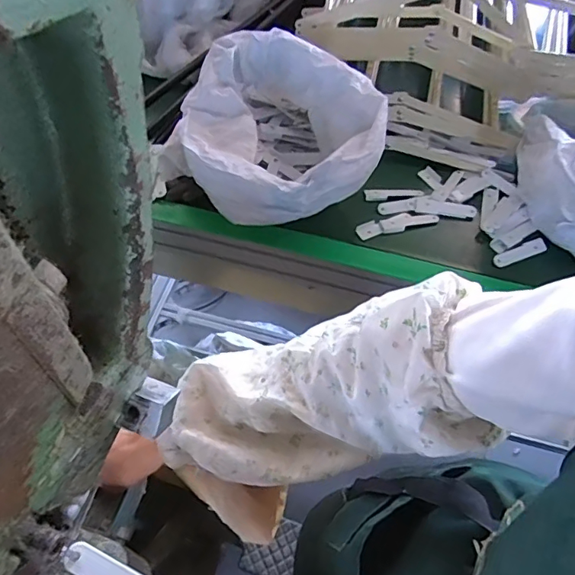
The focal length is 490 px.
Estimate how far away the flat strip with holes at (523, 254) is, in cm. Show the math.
Endpoints: (493, 263), (545, 242)
Real span ≈ 8.6 cm
Span in the image = √((545 − 493)² + (263 − 242)²) = 56 px
Depth = focal length × real span ÷ span in the image = 490 × 8.6 ÷ 56 = 75.2 cm
